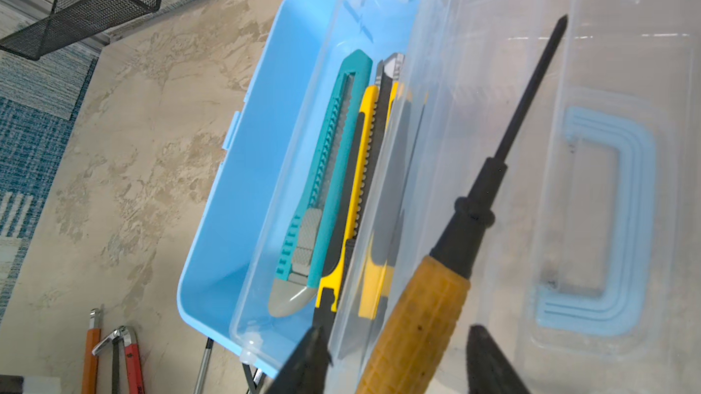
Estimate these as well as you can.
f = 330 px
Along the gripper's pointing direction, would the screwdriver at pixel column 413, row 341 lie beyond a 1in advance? No.
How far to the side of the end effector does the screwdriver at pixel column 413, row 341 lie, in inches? Looks like 0.3in to the right.
